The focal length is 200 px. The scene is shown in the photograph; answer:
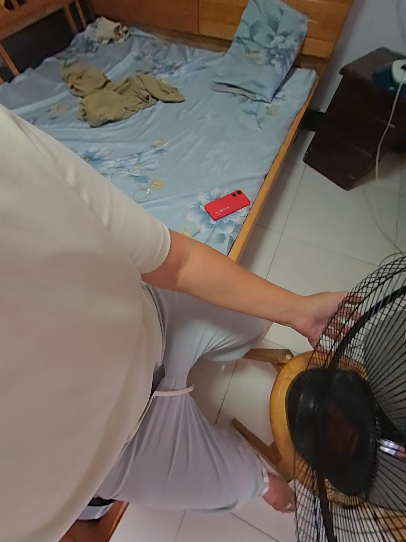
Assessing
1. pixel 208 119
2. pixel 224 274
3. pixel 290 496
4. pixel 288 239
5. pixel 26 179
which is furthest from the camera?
pixel 288 239

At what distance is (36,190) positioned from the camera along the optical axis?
145mm

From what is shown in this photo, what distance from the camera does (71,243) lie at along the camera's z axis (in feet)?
0.548

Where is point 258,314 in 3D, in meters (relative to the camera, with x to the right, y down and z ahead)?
(0.089, 0.070, 0.325)

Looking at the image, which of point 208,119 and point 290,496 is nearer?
point 290,496

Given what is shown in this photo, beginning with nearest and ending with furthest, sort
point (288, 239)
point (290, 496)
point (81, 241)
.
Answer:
point (81, 241)
point (290, 496)
point (288, 239)

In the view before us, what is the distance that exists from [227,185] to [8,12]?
1.426 metres

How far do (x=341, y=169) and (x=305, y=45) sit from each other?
2.166 ft

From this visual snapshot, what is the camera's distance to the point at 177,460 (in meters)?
0.381

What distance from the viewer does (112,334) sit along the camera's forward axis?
0.226 m

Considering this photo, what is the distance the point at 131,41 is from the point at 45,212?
6.094ft

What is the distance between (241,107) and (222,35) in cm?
56.4

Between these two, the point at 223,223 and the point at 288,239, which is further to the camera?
the point at 288,239

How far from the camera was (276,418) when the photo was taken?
1.474 ft

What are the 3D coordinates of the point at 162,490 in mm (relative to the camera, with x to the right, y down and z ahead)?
(-73, 396, 367)

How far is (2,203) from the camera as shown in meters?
0.135

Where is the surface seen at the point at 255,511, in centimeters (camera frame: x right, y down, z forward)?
(18.2, 82.5, 69.7)

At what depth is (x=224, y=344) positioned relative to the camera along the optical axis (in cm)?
49.9

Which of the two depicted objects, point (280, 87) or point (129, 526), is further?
point (280, 87)

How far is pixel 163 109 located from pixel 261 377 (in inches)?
53.55

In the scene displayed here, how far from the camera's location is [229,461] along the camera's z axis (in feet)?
1.376

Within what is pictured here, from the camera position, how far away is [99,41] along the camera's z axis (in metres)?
1.228

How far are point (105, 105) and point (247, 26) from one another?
87.5cm
